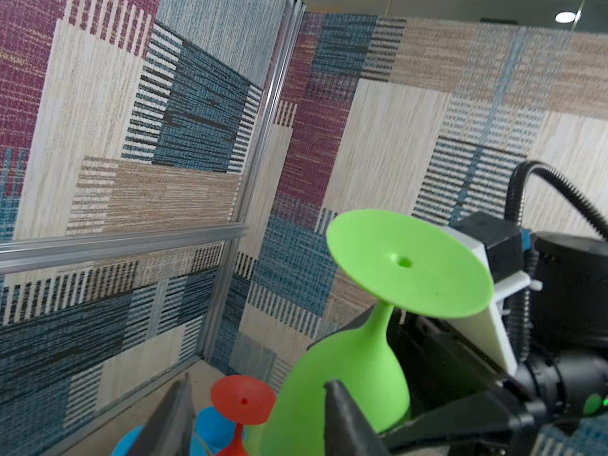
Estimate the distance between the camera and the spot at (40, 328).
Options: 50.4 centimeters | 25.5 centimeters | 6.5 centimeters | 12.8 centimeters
50.4 centimeters
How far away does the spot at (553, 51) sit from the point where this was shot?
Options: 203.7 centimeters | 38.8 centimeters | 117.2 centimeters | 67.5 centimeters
67.5 centimeters
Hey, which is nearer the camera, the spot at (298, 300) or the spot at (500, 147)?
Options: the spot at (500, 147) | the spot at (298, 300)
the spot at (500, 147)
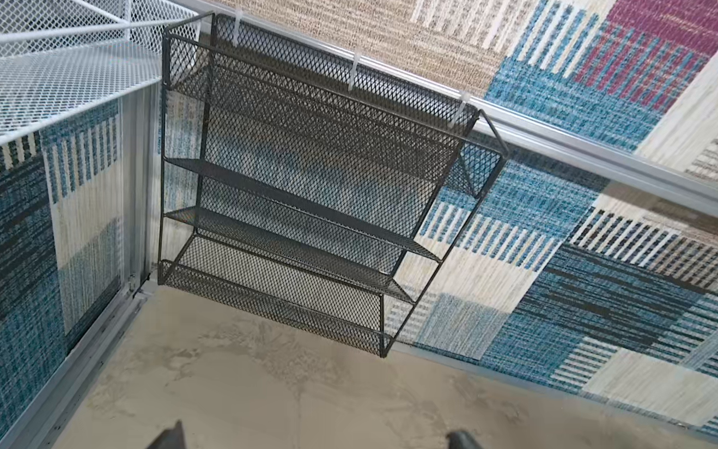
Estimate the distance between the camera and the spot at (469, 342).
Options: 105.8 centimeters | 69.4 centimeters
69.4 centimeters
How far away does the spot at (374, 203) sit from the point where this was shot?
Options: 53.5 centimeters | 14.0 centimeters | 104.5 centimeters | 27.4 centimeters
53.5 centimeters
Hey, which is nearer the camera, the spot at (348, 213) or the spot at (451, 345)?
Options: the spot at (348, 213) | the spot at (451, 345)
the spot at (348, 213)
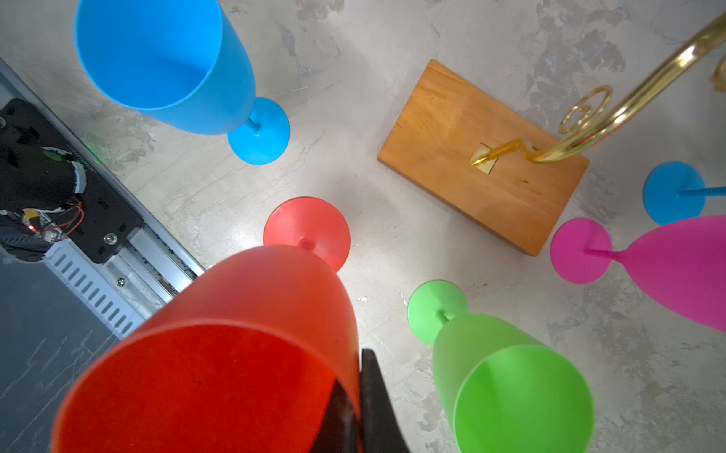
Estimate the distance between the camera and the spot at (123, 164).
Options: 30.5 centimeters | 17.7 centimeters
30.5 centimeters
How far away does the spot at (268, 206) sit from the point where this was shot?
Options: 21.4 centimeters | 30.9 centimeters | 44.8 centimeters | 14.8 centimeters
30.9 centimeters
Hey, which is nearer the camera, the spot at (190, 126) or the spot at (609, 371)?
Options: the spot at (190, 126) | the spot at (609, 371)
the spot at (190, 126)
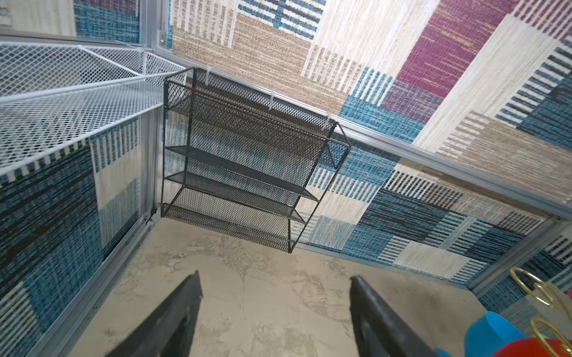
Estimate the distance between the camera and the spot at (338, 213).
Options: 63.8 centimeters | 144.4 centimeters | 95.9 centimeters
63.8 centimeters
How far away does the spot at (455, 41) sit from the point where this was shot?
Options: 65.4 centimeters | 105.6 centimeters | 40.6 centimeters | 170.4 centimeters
40.6 centimeters
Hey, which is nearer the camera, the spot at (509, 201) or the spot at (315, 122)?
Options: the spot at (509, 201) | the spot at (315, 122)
the spot at (315, 122)
